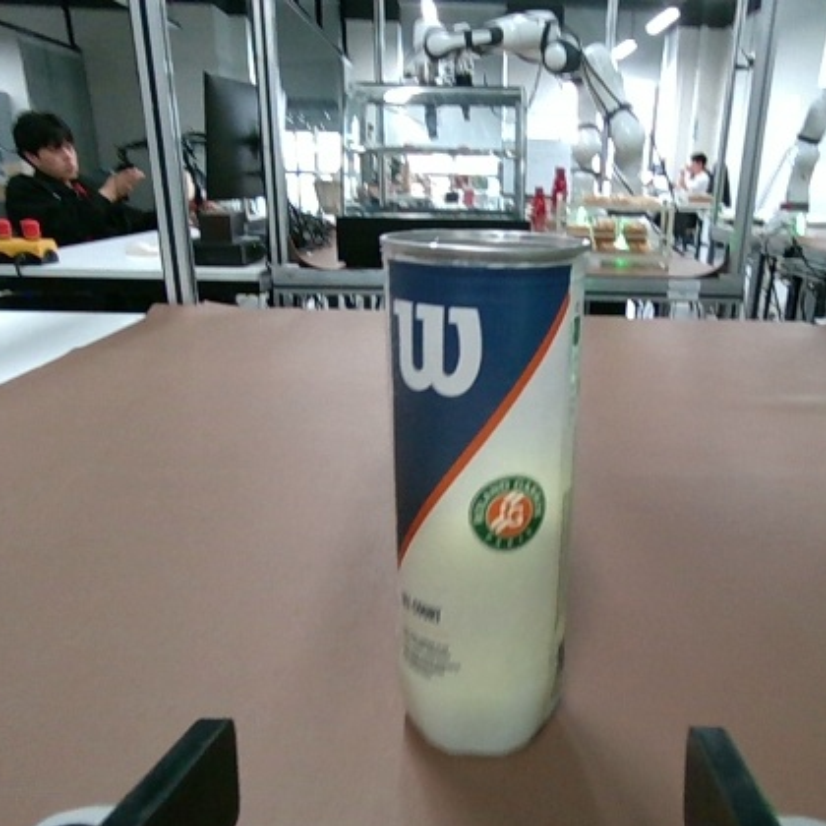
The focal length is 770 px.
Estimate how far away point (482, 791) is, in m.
0.309
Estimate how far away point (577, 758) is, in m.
0.329
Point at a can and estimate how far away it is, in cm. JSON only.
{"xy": [484, 303], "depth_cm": 24.9}
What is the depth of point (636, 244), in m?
2.201
